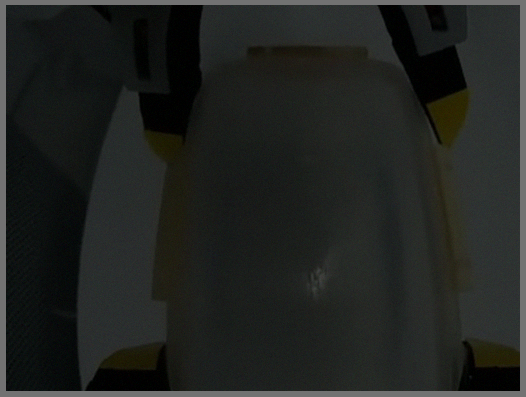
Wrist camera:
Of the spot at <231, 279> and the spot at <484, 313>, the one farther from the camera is the spot at <484, 313>.
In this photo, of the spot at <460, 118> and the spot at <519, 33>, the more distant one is the spot at <519, 33>.
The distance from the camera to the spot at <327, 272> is 107 mm.
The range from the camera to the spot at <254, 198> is 121 mm.
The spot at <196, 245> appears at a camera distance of 115 mm.
